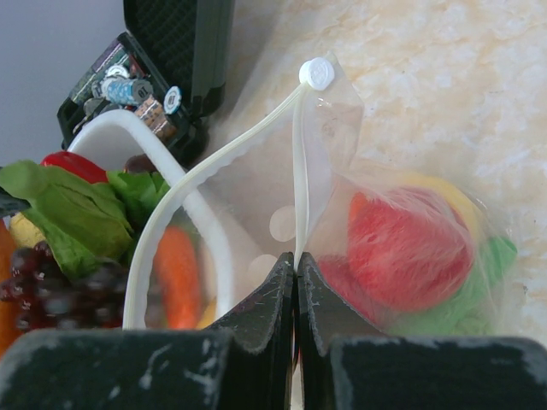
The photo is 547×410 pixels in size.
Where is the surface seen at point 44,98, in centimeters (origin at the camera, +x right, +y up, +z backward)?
(-44.9, 20.9, -76.5)

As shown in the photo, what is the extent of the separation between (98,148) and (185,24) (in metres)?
0.204

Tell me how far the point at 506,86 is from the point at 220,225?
0.305m

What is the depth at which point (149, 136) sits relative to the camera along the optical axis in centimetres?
37.2

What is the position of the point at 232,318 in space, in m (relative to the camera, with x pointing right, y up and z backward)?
(-0.009, -0.026, -0.084)

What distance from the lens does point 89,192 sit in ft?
1.000

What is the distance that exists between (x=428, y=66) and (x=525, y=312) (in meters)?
0.270

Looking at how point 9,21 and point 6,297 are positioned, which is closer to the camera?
point 6,297

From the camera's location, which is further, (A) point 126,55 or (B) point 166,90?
(A) point 126,55

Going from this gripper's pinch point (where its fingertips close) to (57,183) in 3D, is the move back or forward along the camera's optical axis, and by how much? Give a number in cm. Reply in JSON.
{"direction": "forward", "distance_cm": 12.0}

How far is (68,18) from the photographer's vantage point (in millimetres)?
779

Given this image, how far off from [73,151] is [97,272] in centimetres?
19.6

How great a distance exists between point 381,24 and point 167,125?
0.309 meters

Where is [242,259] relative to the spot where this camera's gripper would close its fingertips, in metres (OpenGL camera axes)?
(-0.032, -0.019, -0.127)

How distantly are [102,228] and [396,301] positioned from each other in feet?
0.781

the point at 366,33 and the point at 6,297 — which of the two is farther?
the point at 366,33

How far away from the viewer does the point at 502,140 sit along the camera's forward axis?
1.081ft

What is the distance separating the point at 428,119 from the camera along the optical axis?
0.376 m

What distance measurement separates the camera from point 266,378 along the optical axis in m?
0.047

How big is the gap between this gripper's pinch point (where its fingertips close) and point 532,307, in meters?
0.245

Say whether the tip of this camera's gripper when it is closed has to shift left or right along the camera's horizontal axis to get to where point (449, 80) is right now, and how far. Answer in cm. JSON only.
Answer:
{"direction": "right", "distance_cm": 17.7}

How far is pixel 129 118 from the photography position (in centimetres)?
40.0

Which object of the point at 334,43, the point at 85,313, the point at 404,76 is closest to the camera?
the point at 85,313

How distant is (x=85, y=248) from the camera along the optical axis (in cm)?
31.0

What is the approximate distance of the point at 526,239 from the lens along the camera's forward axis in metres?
0.294

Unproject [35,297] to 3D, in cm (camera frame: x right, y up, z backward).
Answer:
(-19.9, -7.8, -32.6)

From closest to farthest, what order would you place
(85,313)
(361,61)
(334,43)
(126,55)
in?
(85,313) → (361,61) → (334,43) → (126,55)
